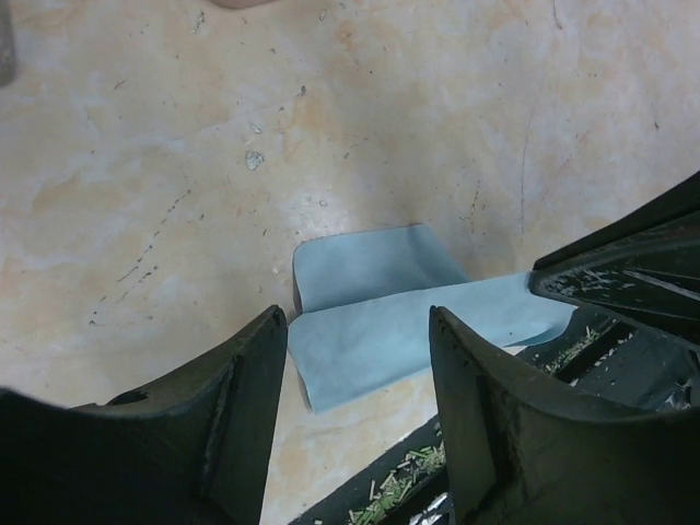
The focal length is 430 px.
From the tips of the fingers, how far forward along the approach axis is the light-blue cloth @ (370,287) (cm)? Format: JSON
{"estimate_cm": 5.3}
